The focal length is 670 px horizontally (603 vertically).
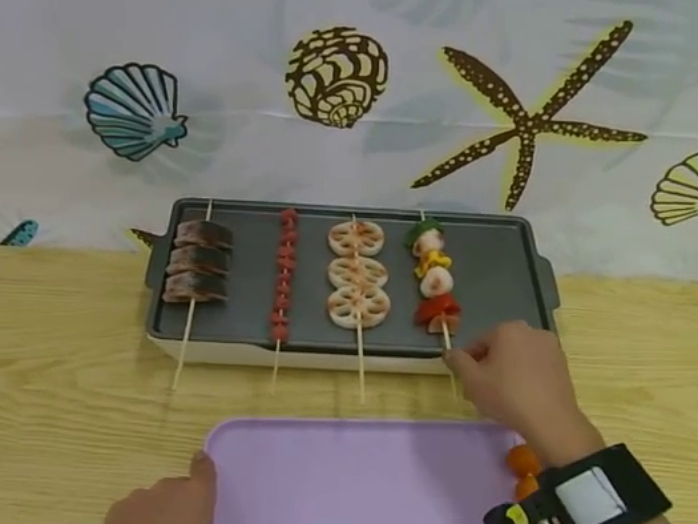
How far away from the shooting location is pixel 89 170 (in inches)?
24.98

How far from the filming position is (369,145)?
0.62 meters

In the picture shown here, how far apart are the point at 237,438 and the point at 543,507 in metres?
0.26

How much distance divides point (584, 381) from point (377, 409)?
21.1 centimetres

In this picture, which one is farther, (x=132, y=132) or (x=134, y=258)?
(x=134, y=258)

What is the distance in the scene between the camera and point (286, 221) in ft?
2.16

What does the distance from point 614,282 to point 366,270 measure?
0.996 ft

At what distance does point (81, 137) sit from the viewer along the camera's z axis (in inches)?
23.66

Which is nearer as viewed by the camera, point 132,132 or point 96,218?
point 132,132

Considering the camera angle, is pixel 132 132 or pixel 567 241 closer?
pixel 132 132

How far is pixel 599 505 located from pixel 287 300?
30.7 cm

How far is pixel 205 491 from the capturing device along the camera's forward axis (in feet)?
1.50

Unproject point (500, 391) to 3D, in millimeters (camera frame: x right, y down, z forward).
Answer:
(107, 101, 469)

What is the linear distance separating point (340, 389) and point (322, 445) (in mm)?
63

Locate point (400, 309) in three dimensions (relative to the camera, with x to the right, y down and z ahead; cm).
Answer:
(4.6, 4.9, 61.3)

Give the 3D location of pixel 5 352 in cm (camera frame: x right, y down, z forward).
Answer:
(-32.3, 9.3, 60.3)

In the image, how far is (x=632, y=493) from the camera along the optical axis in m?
0.39

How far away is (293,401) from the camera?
0.59 meters

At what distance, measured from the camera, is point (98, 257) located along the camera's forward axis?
2.313 feet

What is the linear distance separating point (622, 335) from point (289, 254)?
352 mm

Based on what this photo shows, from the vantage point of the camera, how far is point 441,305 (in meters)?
0.59
